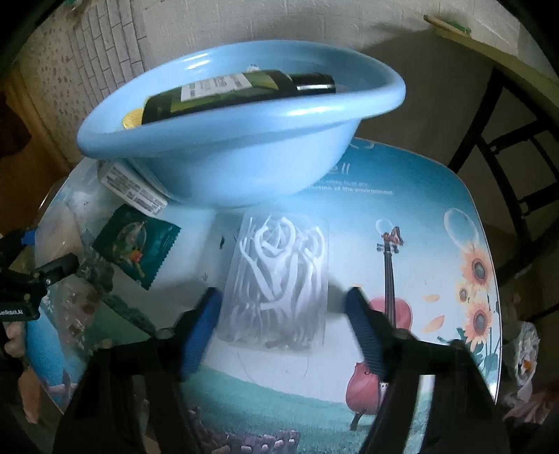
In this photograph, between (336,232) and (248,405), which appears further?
(336,232)

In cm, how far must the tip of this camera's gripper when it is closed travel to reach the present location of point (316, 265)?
2.8

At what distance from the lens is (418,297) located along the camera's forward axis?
11.7 centimetres

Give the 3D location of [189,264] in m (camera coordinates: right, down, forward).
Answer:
(-0.061, 0.019, 0.133)

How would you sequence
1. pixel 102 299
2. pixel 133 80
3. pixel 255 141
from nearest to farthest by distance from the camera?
pixel 255 141
pixel 102 299
pixel 133 80

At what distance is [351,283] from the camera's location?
125mm

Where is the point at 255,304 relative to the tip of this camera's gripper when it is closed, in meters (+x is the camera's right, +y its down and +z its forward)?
(-0.016, 0.003, -0.009)

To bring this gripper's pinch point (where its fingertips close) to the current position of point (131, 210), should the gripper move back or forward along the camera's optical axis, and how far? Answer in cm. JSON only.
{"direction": "forward", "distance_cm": 2.4}

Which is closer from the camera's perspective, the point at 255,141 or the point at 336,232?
the point at 255,141

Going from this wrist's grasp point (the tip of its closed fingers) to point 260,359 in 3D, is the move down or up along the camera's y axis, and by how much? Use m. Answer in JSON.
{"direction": "down", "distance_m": 0.031}

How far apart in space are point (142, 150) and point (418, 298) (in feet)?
0.545

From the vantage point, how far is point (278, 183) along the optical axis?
4.89 inches

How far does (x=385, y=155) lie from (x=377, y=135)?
50.1 centimetres

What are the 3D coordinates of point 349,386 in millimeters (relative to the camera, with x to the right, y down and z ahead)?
(38, 82, 92)

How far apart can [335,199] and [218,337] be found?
5.00 inches

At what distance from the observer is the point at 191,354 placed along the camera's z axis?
71mm

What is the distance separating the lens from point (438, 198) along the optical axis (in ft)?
0.534

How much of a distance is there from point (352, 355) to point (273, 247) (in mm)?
83

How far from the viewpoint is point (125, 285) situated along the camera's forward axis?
124 mm

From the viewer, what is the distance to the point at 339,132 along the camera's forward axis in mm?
105

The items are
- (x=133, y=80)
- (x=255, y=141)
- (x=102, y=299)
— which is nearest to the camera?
(x=255, y=141)

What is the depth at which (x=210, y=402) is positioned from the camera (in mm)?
88

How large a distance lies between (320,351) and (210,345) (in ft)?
0.205

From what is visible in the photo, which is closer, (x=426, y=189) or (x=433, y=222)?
(x=433, y=222)

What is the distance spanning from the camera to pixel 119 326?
0.108m

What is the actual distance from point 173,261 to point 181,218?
36mm

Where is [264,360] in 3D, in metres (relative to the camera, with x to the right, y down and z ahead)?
(-0.009, 0.068, 0.102)
